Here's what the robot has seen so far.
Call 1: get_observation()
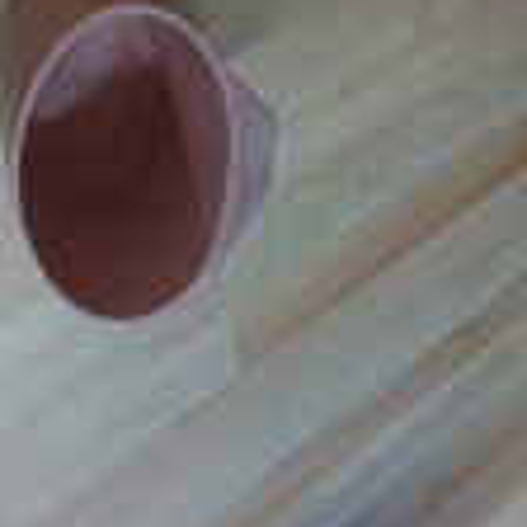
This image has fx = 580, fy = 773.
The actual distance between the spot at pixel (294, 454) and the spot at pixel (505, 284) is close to 7.6 inches.
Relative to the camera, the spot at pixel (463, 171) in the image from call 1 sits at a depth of 15.3 inches.
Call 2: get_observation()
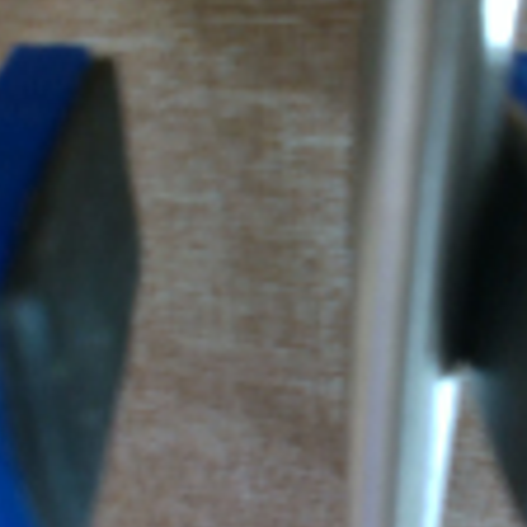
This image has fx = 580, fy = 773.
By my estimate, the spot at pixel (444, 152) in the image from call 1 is 14.8 inches from the camera.
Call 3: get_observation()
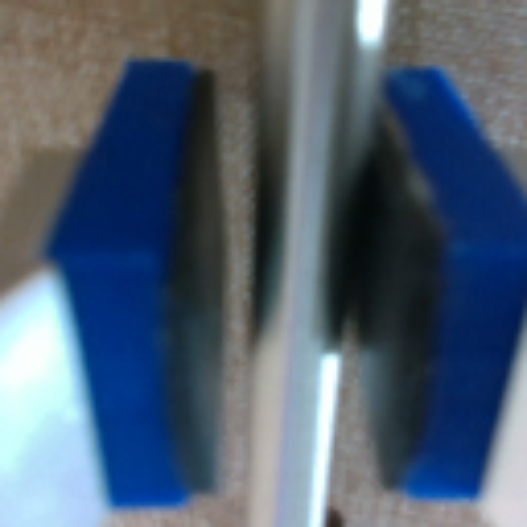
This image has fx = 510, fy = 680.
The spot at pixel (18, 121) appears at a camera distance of 4.6 inches.
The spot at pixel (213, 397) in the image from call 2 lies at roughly 4.8 inches from the camera.
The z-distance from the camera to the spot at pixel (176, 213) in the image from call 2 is 4.3 inches.
